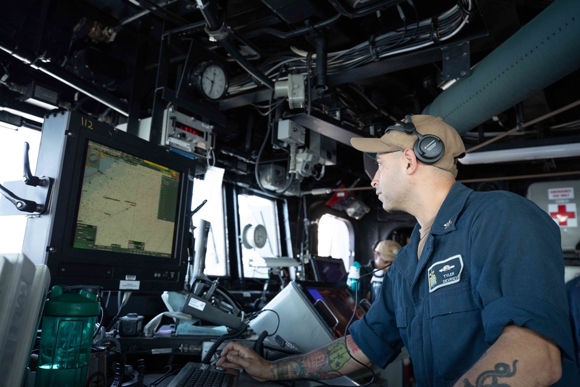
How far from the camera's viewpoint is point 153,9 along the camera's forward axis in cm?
230

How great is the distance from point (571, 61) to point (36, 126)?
290 centimetres

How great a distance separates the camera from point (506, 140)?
13.3 feet

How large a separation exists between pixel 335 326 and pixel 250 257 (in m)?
2.43

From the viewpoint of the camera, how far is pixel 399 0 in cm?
210

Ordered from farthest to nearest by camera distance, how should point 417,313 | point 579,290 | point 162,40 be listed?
point 162,40
point 579,290
point 417,313

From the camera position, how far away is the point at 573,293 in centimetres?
167

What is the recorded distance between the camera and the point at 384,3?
2.10 meters

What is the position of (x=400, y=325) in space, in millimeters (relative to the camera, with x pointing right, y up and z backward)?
(341, -408, -1321)

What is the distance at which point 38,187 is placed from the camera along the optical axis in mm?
1279

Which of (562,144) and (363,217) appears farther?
(363,217)

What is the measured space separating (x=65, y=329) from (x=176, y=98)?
1628mm

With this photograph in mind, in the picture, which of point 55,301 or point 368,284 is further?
point 368,284

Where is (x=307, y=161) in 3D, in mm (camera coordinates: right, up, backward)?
(146, 268, -3527)

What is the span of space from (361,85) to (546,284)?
111 inches

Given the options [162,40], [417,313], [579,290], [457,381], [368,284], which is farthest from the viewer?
[368,284]

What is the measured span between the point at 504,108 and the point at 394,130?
3.97 feet

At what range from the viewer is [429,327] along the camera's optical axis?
3.74 ft

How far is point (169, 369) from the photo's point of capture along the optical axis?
1.42 meters

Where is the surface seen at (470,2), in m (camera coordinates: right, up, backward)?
(0.86, 0.91, -2.05)

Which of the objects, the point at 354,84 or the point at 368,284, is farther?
the point at 368,284

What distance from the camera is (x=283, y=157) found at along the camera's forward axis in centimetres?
415

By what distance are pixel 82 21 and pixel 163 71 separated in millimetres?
639
